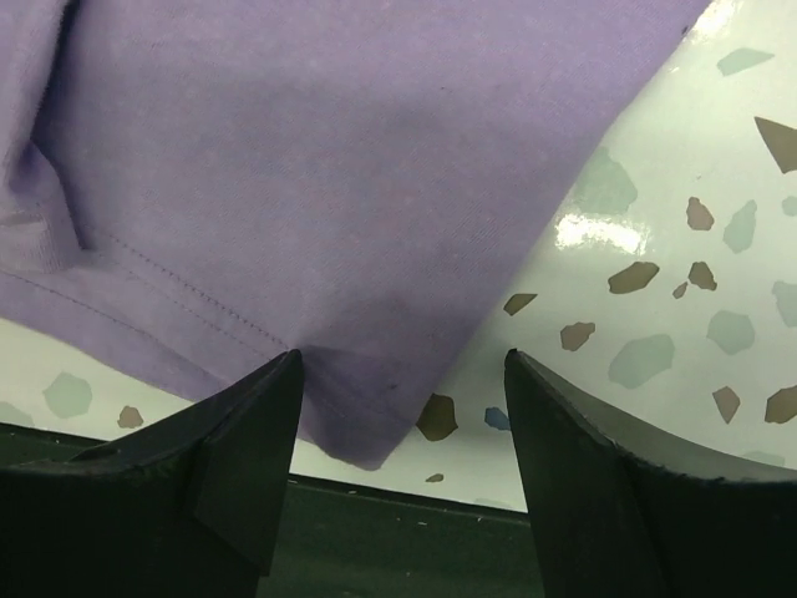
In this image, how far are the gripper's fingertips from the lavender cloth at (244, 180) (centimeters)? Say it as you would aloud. seven centimetres
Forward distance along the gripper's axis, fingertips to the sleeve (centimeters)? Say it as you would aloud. one centimetre
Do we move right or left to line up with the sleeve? left
